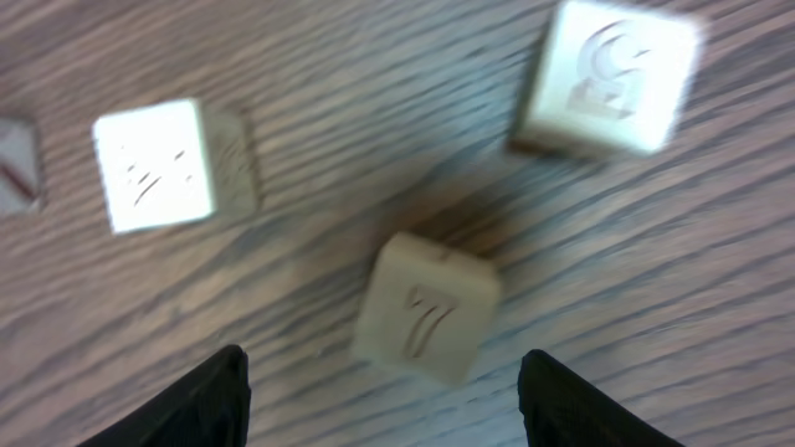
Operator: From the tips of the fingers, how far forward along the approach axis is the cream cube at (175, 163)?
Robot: About 1 inch along the axis.
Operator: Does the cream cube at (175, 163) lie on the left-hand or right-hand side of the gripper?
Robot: Left, I think.
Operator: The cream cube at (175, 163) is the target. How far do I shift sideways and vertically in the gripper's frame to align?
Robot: Go 5.7 cm left and 4.2 cm up.
